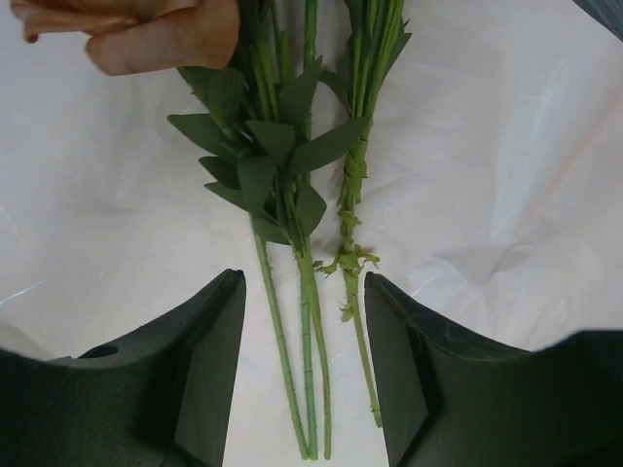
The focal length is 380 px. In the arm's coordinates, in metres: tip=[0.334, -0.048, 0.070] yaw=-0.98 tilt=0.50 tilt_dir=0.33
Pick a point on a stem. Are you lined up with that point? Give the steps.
Stem: pixel (260, 245)
Where the gripper would land: (295, 250)
Error right in the picture ≈ -0.016 m
Error up in the picture ≈ -0.006 m
Picture right, in the arm's axes = (cos(yaw), sin(yaw)) = (cos(-0.98), sin(-0.98)) = (0.557, -0.830)
Picture up, in the arm's axes = (-sin(yaw), cos(yaw)) = (0.830, 0.557)
Move = error right * picture right + error up * picture up = -0.016 * (0.557, -0.830) + (-0.006) * (0.830, 0.557) = (-0.014, 0.010) m
Target = tip + move = (0.334, -0.048) + (-0.014, 0.010) = (0.320, -0.038) m
Length of the move = sqrt((-0.014)^2 + 0.010^2) = 0.017 m
Lined up (within 0.02 m)? 0.017 < 0.02, so yes
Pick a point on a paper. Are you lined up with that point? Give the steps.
Paper: pixel (492, 209)
Where the gripper would land: (295, 250)
Error right in the picture ≈ 0.112 m
Error up in the picture ≈ 0.007 m
Picture right, in the arm's axes = (cos(yaw), sin(yaw)) = (cos(-0.98), sin(-0.98)) = (0.557, -0.830)
Picture up, in the arm's axes = (-sin(yaw), cos(yaw)) = (0.830, 0.557)
Move = error right * picture right + error up * picture up = 0.112 * (0.557, -0.830) + 0.007 * (0.830, 0.557) = (0.068, -0.089) m
Target = tip + move = (0.334, -0.048) + (0.068, -0.089) = (0.402, -0.137) m
Length of the move = sqrt(0.068^2 + (-0.089)^2) = 0.112 m
Lined up (within 0.02 m)? 0.112 >= 0.02, so no
